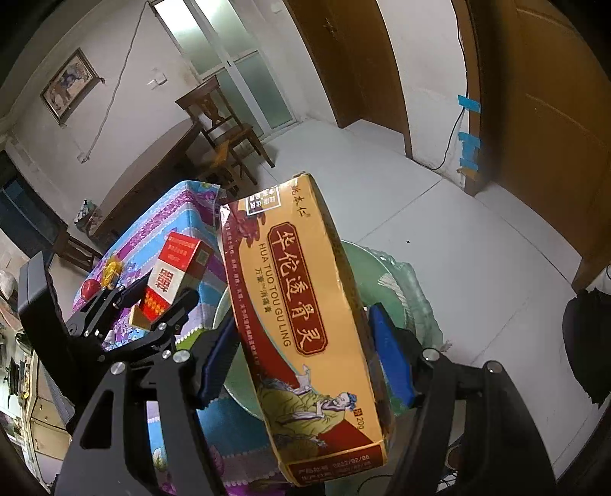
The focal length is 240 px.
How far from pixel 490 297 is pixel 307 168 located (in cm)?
139.3

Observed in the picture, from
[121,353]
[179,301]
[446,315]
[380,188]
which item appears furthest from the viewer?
[380,188]

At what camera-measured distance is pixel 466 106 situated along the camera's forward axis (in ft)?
2.145

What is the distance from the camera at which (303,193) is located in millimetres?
115

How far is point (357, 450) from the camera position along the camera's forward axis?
0.234 ft

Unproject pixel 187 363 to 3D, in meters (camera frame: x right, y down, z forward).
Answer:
(-0.042, 0.039, 0.068)

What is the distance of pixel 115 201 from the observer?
100.9cm

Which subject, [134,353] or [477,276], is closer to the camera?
[134,353]

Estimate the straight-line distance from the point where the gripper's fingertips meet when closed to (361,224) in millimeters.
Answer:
1080

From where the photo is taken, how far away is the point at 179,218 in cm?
47.3

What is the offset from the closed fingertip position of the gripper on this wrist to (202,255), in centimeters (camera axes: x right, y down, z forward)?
(-8.9, -3.5, 5.5)

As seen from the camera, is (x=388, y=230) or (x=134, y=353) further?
(x=388, y=230)

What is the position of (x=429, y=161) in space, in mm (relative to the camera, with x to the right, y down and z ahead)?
(701, -528, 1137)

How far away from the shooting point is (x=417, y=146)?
114.3 cm

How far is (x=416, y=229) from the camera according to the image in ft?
3.326

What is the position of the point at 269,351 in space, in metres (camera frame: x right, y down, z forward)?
(-0.016, 0.042, 0.094)

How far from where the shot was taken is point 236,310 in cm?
10.2

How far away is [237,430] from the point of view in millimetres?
194

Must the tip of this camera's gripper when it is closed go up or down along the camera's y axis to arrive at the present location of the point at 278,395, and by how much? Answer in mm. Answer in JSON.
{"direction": "down", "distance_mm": 24}

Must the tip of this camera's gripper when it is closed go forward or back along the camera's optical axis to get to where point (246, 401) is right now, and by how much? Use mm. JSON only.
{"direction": "forward", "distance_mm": 76}

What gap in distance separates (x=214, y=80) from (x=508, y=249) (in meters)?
2.296

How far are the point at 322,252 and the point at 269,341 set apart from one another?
45mm

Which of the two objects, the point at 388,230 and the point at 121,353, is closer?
the point at 121,353

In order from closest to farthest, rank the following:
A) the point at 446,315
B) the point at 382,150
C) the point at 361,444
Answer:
the point at 361,444 < the point at 446,315 < the point at 382,150

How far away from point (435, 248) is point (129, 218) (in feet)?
5.119

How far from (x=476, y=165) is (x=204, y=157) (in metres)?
1.768

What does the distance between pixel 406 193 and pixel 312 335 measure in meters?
1.239
